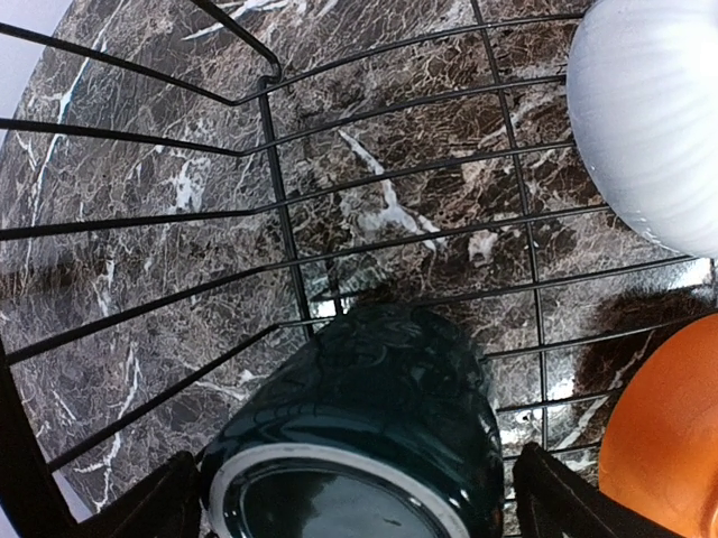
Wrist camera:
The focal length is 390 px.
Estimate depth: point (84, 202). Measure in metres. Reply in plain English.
Seen from the camera, point (84, 202) lies at a depth of 0.231 meters.

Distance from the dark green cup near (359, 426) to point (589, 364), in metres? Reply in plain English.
Straight-line distance, point (589, 364) to the dark green cup near (359, 426): 0.137 meters.

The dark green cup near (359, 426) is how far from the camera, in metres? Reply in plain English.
The camera sees the dark green cup near (359, 426) at a depth of 0.076 meters.

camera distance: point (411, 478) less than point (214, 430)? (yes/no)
yes

